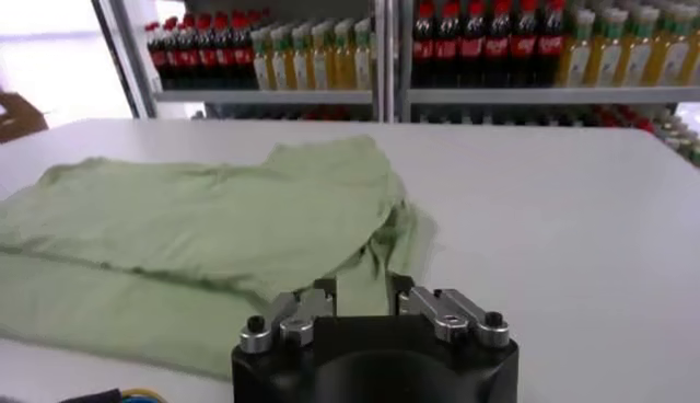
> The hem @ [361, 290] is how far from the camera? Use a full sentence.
Along the camera's viewing axis, the hem @ [361, 290] is 325 millimetres out.
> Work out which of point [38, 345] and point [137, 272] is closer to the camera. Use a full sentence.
The nearer to the camera, of point [38, 345] and point [137, 272], is point [38, 345].
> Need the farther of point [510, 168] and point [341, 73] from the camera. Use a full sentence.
As for point [510, 168] and point [341, 73], the farther away is point [341, 73].
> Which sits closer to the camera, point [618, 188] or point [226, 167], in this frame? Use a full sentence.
In the depth comparison of point [618, 188] and point [226, 167], the closer one is point [618, 188].
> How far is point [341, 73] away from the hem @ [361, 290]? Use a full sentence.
Between point [341, 73] and the hem @ [361, 290], the distance is 1004 millimetres.
